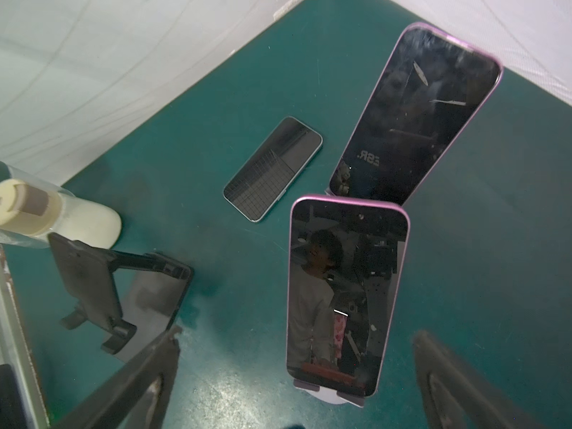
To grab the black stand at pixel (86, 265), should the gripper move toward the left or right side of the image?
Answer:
Left.
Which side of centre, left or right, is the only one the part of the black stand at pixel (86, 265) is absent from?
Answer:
Right.
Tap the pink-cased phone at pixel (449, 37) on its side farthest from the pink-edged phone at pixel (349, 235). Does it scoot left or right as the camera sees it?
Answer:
Left.
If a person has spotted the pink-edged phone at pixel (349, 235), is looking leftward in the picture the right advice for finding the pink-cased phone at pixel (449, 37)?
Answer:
No.
